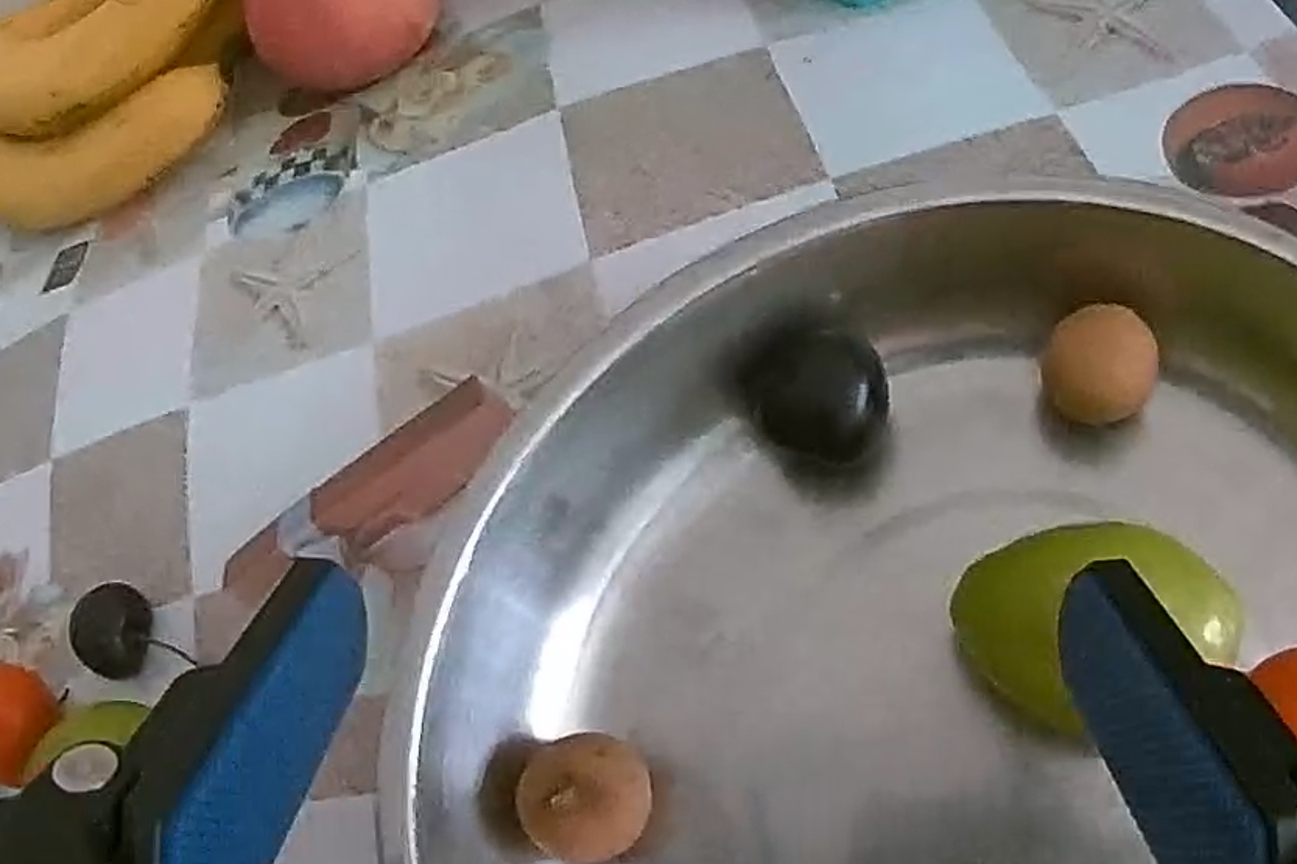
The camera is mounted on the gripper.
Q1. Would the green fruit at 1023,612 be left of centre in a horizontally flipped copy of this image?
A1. yes

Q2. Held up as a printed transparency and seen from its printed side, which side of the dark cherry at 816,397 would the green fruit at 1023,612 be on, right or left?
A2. right

